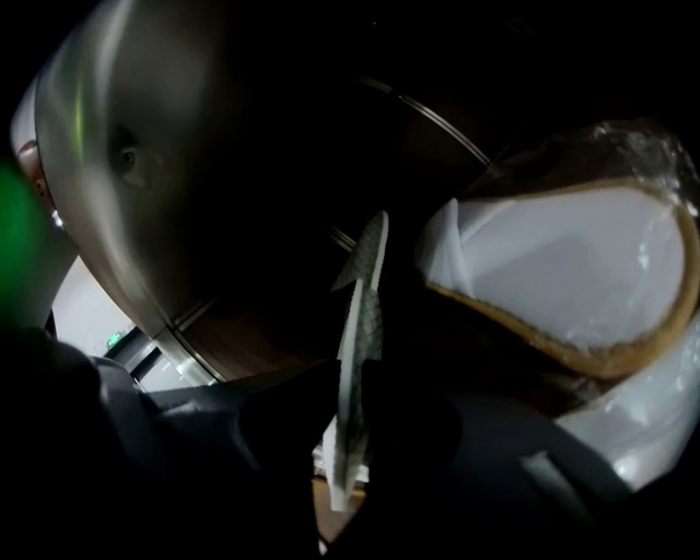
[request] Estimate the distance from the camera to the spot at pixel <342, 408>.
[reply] 8.9 centimetres.
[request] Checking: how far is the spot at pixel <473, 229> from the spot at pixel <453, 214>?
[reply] 2.5 centimetres.
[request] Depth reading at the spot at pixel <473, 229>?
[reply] 10.9 centimetres.
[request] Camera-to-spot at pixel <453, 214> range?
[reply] 12.6 centimetres.
